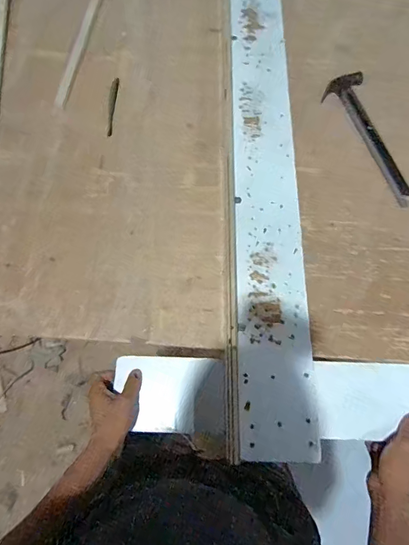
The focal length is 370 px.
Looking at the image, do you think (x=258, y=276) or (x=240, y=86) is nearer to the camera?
(x=258, y=276)

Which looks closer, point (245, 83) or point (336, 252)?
point (336, 252)

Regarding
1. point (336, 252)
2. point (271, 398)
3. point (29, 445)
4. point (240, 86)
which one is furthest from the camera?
point (29, 445)

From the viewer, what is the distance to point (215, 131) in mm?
738

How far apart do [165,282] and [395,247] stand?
431mm

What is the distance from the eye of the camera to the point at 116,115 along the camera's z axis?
2.538ft

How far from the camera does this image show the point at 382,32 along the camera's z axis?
2.860 ft

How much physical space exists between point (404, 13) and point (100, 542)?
1.214 m

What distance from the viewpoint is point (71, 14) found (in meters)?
0.834

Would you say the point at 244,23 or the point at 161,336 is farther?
the point at 244,23

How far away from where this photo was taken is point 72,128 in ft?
2.481

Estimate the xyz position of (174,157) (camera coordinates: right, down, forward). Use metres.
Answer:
(-0.064, -0.249, 0.766)

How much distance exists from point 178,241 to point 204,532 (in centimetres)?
45.0

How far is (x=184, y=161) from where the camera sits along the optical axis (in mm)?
763

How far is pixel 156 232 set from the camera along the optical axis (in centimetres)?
71.0

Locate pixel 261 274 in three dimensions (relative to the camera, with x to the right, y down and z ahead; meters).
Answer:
(0.101, 0.001, 0.664)

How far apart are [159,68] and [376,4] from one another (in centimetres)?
56.9

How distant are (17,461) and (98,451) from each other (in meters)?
1.041

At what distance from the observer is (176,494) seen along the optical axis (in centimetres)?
52.8

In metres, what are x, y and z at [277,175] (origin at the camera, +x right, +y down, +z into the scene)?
(0.142, -0.192, 0.709)

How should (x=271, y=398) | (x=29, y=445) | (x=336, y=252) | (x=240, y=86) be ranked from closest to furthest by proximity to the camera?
(x=271, y=398) < (x=336, y=252) < (x=240, y=86) < (x=29, y=445)

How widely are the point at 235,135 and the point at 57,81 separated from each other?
0.438 metres

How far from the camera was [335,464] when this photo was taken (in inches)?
46.55
